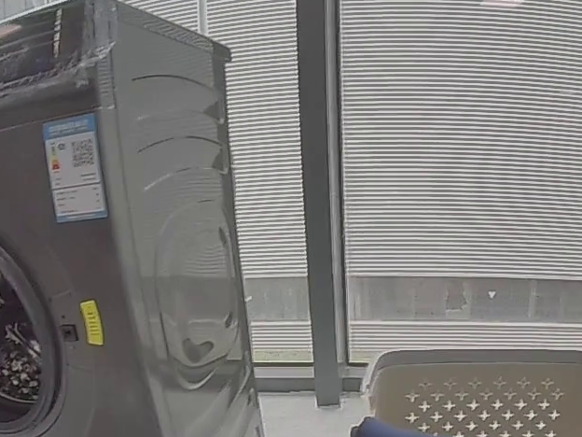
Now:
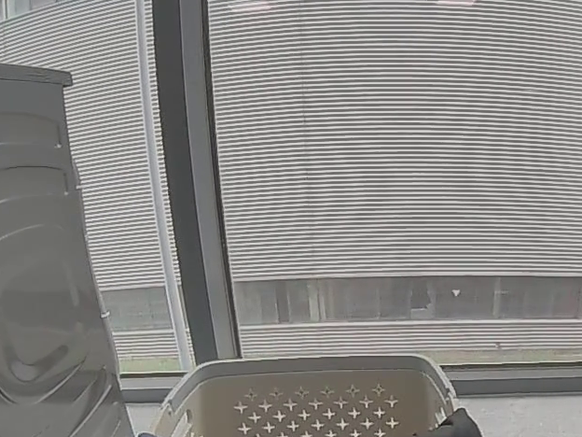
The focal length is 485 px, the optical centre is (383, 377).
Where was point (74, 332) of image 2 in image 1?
[226, 316]
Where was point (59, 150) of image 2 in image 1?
[218, 125]
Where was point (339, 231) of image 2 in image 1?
[457, 228]
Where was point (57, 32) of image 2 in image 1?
[176, 10]
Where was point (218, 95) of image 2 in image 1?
[345, 87]
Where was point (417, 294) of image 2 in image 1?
[527, 294]
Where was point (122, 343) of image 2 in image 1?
hidden
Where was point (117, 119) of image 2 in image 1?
[238, 104]
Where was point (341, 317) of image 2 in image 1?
[452, 314]
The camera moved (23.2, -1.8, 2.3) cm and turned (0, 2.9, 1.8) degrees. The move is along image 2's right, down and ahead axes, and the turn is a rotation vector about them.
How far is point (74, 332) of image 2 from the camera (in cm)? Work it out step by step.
Match in image 1: (226, 316)
Lens distortion: too large to triangulate
Depth by eye ≈ 76.3 cm
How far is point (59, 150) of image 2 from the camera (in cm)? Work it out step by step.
Match in image 1: (218, 125)
Lens distortion: too large to triangulate
Depth by eye ≈ 68.5 cm
